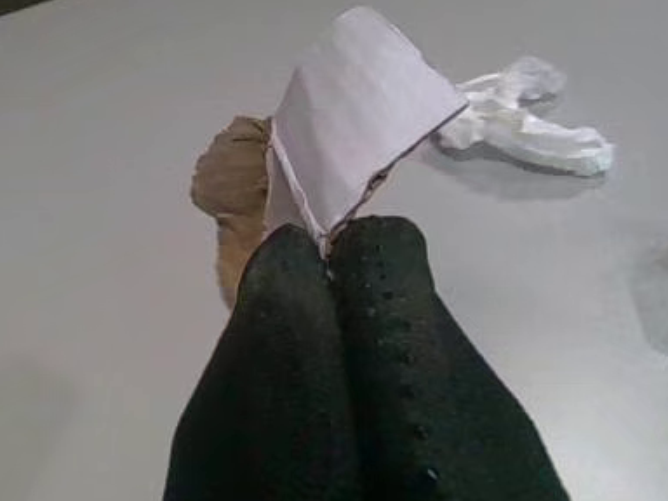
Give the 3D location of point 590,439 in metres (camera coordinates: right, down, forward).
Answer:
(0.077, 0.056, 0.222)

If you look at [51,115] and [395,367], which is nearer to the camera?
[395,367]

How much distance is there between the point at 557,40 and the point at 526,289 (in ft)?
0.731

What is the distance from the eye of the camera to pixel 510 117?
33.0 centimetres

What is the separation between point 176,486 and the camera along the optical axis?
6.5 cm

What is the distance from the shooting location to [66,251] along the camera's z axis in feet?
1.005

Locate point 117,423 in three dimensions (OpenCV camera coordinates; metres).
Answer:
(-0.072, 0.058, 0.233)

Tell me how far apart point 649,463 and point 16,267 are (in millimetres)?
252

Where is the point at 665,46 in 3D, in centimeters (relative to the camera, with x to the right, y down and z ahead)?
(19.1, -11.9, 41.6)

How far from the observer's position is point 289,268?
0.083 metres

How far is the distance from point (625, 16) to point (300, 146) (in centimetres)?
40.4

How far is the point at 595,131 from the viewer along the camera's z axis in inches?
12.59

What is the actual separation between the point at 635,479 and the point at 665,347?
5.5cm

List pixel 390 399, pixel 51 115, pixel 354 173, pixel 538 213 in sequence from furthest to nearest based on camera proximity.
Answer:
pixel 51 115, pixel 538 213, pixel 354 173, pixel 390 399

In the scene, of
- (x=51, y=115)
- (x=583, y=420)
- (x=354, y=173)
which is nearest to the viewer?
(x=354, y=173)

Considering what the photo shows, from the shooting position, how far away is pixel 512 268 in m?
0.281

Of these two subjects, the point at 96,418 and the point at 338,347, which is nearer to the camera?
the point at 338,347

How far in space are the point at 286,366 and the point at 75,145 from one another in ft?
1.147

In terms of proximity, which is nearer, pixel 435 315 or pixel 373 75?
pixel 435 315

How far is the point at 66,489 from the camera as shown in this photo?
0.215 m

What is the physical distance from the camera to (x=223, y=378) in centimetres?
6.9

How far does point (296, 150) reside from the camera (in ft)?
0.390
